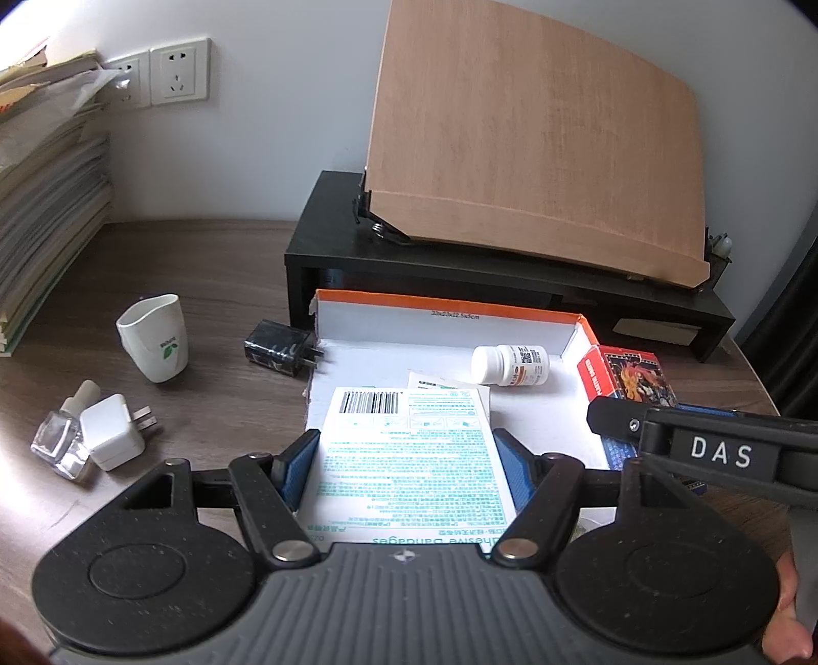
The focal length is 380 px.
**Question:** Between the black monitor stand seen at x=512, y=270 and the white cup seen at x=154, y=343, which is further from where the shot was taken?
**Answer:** The black monitor stand

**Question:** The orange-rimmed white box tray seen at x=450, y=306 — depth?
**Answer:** 29 cm

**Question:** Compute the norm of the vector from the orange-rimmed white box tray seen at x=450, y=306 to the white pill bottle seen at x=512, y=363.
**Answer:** 6 cm

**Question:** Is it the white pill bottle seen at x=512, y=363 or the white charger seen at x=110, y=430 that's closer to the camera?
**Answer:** The white charger

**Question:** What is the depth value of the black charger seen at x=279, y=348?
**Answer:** 27 cm

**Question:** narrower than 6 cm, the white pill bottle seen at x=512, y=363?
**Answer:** Yes

